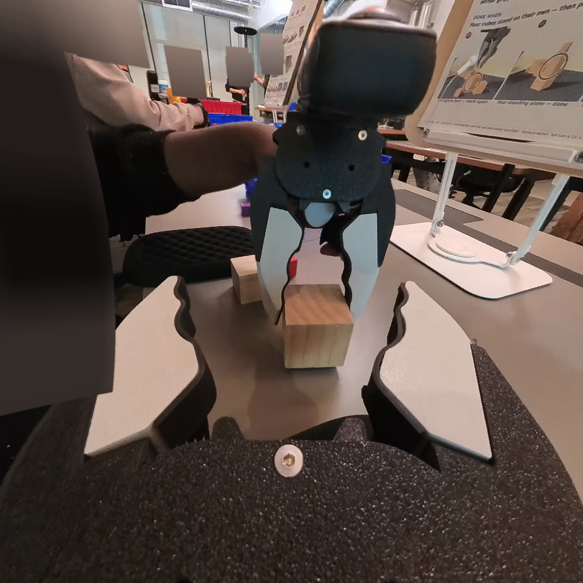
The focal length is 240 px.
(1) How far is the white stand seen at (473, 258) from where the picture was taken? Answer in millimeters. No need to be exact.
Solution: about 382 millimetres
(2) Measured from the camera, is the grey table seen at (515, 338) farther than the point at (440, 407)? Answer yes or no.
Solution: yes
(3) What is the depth value of the point at (557, 136)? Answer in millimeters. No need to be exact.
Solution: about 256 millimetres
(4) Estimate the camera's range to the point at (578, 484). Answer in millimeters. No need to be exact.
Solution: about 157 millimetres
(5) Under 3400 millimetres from the camera, the point at (280, 14)? Answer yes or no.
Solution: no
(6) I need to know which is nearer the camera, the point at (351, 204) or the point at (564, 531).
Solution: the point at (564, 531)
(7) So is the point at (174, 261) further from the camera than 700 millimetres, would you say? Answer yes or no.
Solution: no
(8) If you stretched a string from the white stand seen at (473, 258) straight to the grey table seen at (515, 338), how long would it be? Answer in millimeters. No need to be exact.
Solution: about 164 millimetres
